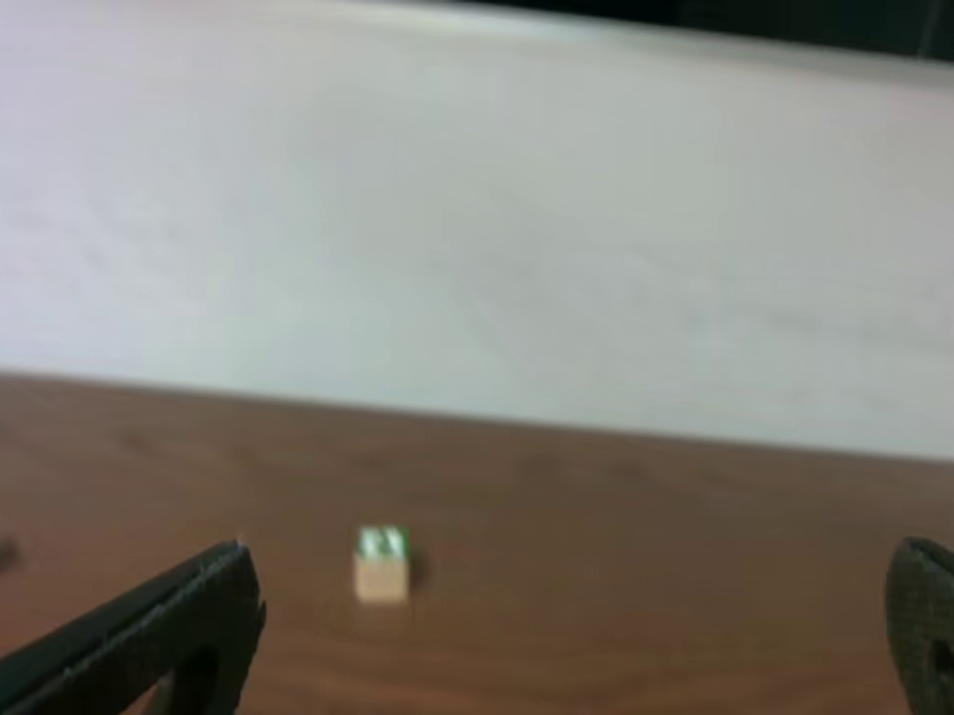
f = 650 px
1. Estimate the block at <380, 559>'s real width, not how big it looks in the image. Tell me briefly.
For the block at <380, 559>, the width is 3.3 centimeters.
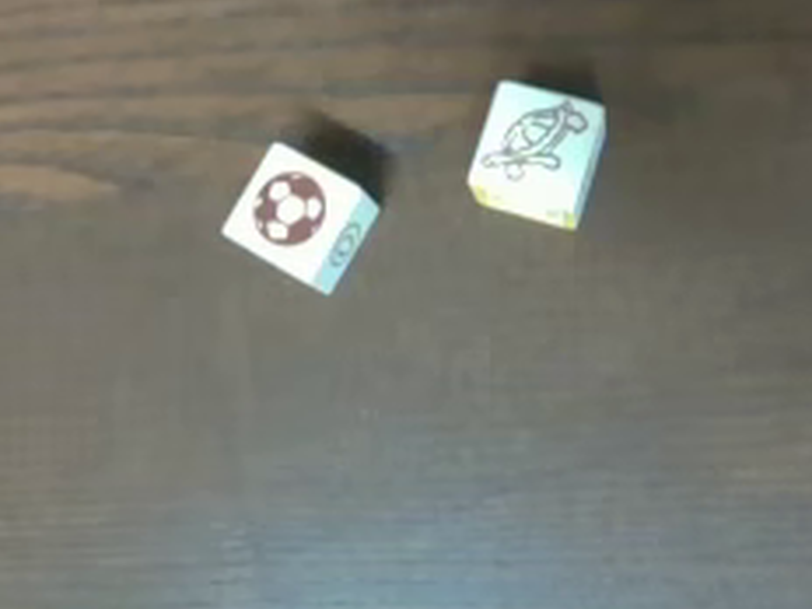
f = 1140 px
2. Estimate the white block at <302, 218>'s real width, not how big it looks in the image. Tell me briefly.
For the white block at <302, 218>, the width is 3.6 centimeters.
